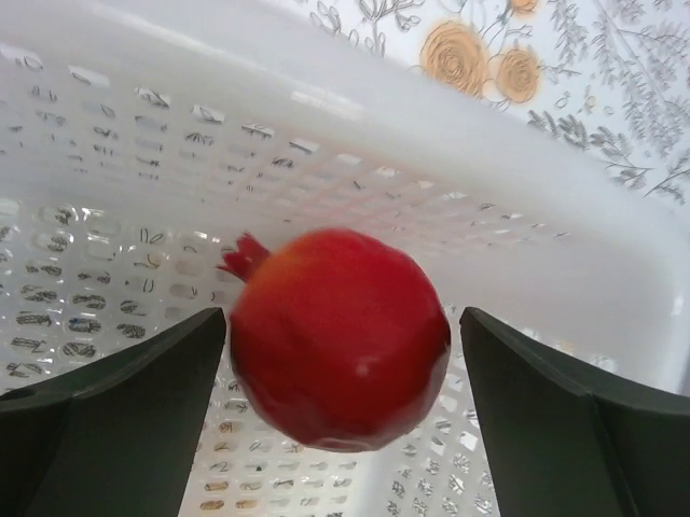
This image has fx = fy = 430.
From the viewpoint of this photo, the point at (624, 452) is 6.2 cm away.
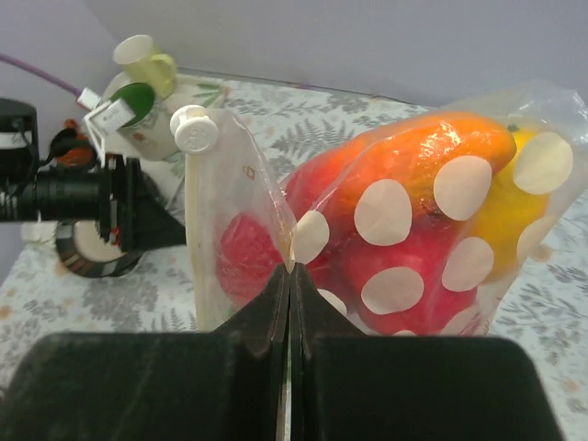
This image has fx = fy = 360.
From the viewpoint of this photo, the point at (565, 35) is 46.9 cm away.
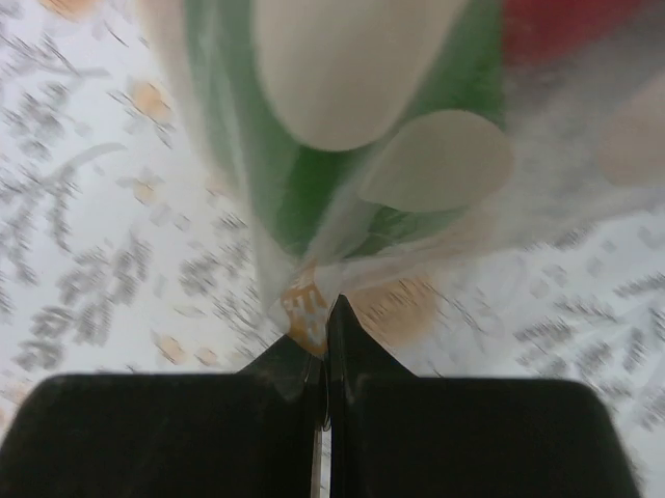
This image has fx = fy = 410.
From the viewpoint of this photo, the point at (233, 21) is 14.9 cm away.
